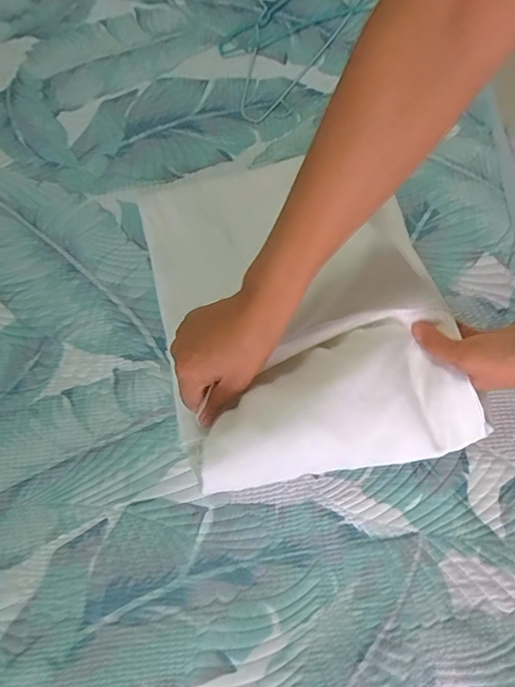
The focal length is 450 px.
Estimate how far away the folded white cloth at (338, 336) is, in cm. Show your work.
Edges: (283, 161), (340, 471)
Actual span ~ 31.6 cm
Apparent span = sqrt((340 - 283)**2 + (471 - 161)**2) = 315 px
Depth = focal length * actual span / apparent span = 450 * 31.6 / 315 = 45.1 cm
